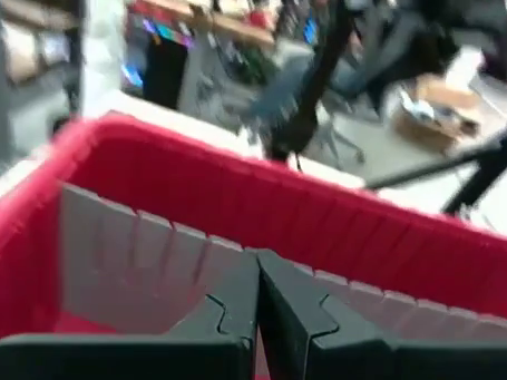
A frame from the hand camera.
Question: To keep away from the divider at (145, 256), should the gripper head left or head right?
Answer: Right

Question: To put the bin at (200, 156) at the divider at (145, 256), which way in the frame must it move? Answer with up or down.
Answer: Down

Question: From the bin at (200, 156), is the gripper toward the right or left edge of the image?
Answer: Right

